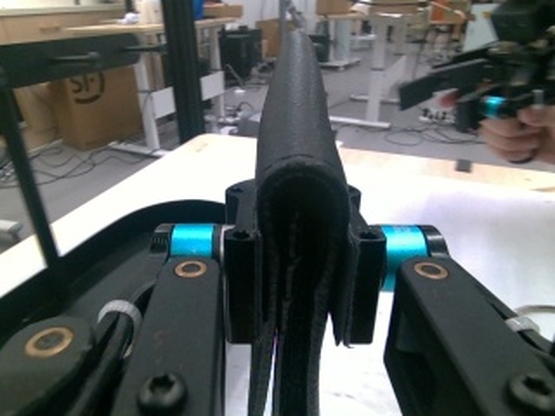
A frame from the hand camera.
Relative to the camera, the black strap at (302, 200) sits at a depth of 8 centimetres.
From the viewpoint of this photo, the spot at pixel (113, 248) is 35 centimetres away.
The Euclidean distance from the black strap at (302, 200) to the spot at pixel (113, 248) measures 31 centimetres.
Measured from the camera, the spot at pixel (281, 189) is 8 centimetres away.
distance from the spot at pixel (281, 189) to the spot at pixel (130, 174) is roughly 203 centimetres
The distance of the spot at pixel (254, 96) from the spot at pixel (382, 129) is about 127 centimetres.
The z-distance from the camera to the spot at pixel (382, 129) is 263 centimetres.
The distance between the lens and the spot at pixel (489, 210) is 42 centimetres.
